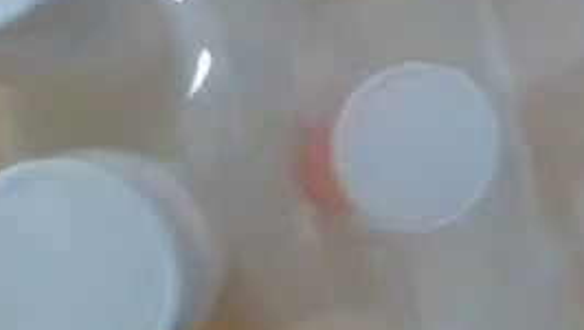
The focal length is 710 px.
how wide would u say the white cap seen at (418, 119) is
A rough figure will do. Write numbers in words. Three centimetres
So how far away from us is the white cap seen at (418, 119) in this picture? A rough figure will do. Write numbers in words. Eleven centimetres
